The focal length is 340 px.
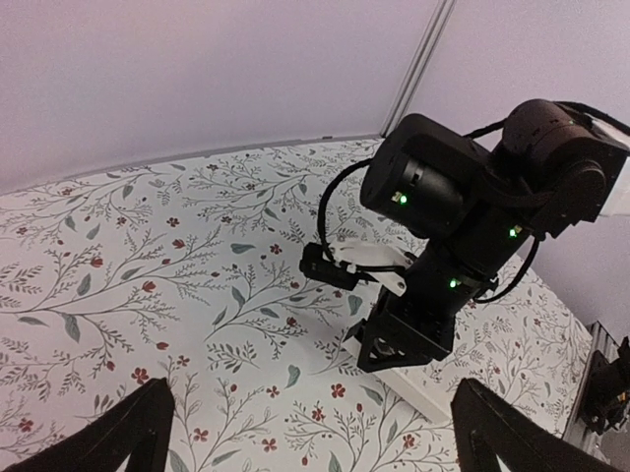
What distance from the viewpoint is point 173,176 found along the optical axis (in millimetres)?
485

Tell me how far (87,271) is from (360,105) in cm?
67.8

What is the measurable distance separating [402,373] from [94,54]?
542 millimetres

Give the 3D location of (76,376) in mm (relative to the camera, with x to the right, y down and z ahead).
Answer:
(-221, 136, 242)

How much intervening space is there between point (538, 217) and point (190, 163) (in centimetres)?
49.4

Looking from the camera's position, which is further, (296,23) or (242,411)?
(296,23)

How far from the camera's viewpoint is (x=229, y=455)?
243 millimetres

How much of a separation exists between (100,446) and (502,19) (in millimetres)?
885

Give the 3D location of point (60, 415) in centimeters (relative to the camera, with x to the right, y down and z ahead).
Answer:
(-22.4, 16.4, 21.0)

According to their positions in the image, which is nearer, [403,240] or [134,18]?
[134,18]

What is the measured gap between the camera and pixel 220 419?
266 mm

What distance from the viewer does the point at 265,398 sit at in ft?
0.96

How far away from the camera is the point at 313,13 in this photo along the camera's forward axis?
50.8 cm

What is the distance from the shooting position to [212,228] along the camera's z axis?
0.43m

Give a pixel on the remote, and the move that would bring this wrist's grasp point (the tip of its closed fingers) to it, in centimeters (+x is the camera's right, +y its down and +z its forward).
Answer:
(422, 391), offset (11.7, 11.8, 22.3)

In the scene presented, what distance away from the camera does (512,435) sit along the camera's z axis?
6.0 cm

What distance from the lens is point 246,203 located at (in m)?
0.49

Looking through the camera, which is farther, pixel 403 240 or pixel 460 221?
pixel 403 240
